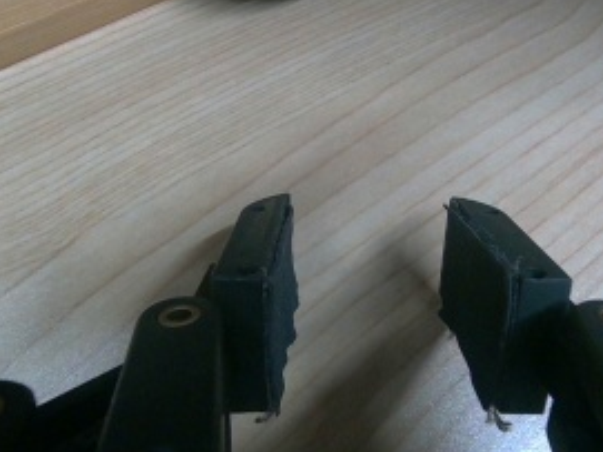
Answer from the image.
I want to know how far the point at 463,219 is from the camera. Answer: Approx. 0.084 m.
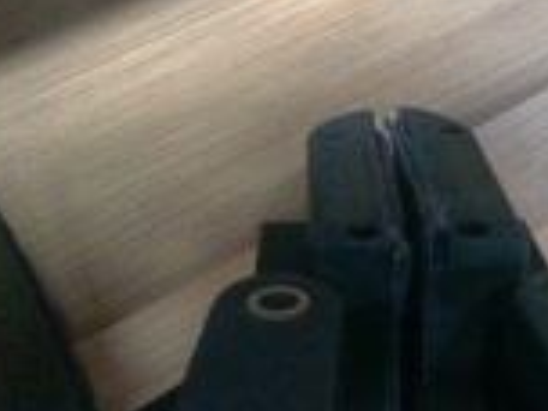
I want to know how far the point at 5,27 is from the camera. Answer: Approx. 0.149 m.
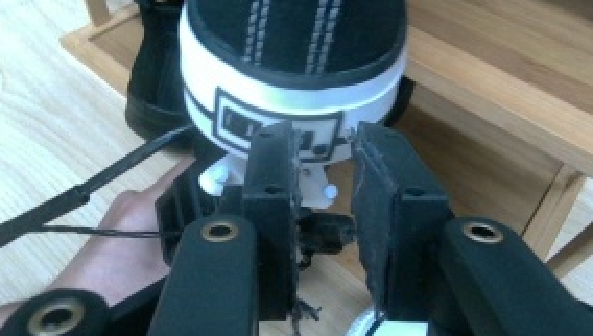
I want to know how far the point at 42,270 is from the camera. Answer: Approx. 0.311 m.
